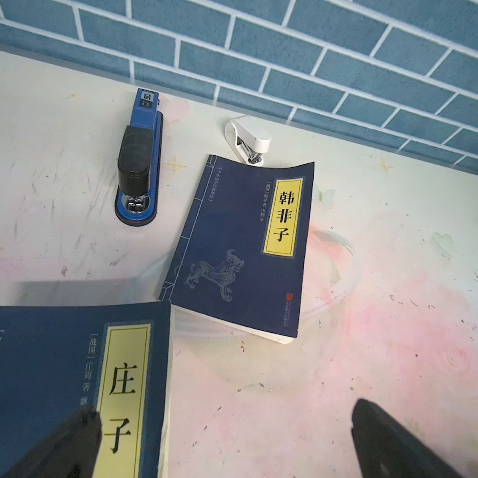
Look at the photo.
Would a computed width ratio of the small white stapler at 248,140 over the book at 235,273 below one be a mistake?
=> No.
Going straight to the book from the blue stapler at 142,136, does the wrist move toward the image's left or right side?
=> Right.
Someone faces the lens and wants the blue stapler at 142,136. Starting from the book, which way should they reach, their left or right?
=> Right.
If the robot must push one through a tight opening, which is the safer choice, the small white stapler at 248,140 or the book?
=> The small white stapler.
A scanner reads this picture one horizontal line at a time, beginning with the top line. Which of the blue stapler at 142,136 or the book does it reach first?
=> The blue stapler.
